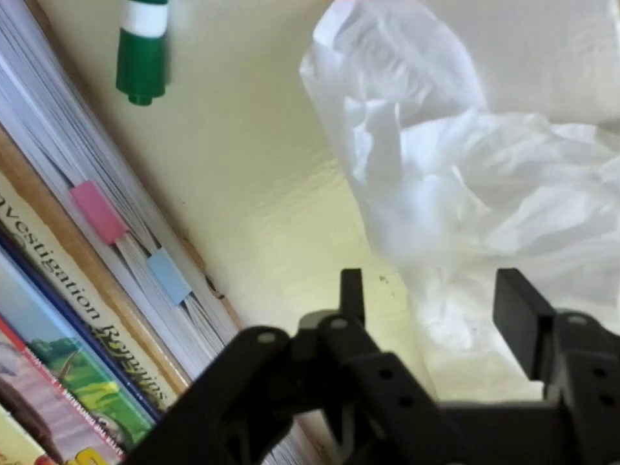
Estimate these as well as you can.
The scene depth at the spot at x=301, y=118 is 19 cm.
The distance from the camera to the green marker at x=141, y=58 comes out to 19 cm.
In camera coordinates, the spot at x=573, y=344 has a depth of 11 cm.
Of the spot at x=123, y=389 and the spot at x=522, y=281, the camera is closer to the spot at x=522, y=281.
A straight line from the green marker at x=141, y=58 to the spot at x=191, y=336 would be 12 cm long.
